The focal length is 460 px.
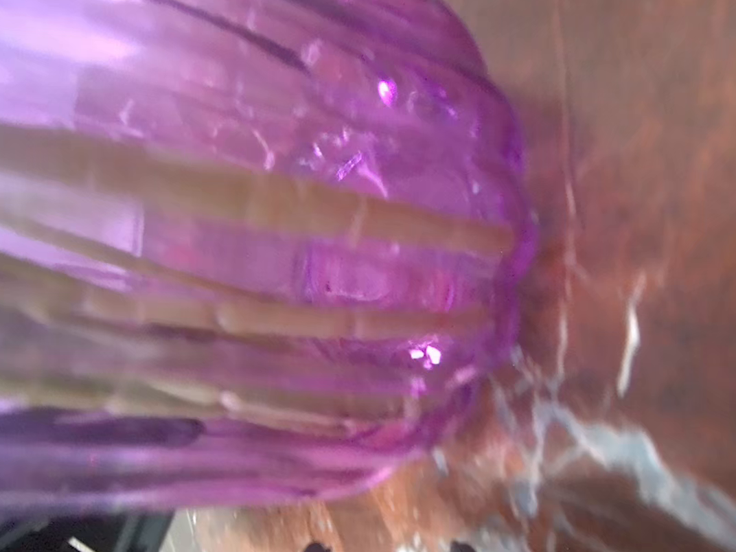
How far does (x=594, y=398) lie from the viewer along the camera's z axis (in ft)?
0.276

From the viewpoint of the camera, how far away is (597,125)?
90 millimetres

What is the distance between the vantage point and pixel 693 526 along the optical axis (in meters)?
0.071

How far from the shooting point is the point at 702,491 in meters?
0.071

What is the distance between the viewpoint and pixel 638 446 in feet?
0.256

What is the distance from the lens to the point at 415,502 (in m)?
0.112

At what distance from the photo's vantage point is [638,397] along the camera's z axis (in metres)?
0.079

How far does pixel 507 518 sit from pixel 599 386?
0.033m

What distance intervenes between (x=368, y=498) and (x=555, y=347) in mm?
66

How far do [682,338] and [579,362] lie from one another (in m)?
0.018

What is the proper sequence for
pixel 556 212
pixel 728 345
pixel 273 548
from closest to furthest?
pixel 728 345, pixel 556 212, pixel 273 548

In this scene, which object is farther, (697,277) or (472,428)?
(472,428)

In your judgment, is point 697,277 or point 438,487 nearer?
point 697,277

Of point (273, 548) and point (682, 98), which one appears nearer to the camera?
point (682, 98)

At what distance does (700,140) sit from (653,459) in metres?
0.051

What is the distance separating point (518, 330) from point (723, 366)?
0.115 ft

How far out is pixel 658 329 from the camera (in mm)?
78

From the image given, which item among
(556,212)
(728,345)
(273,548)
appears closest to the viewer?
(728,345)

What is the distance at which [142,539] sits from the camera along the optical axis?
0.110 metres

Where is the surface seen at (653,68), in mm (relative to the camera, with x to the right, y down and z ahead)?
(52, -35, 84)

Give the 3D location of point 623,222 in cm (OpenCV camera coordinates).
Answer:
(4.7, -0.9, 8.4)

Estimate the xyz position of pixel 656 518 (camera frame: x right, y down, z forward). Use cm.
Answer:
(4.8, 3.8, 7.5)

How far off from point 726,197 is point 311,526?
132 millimetres
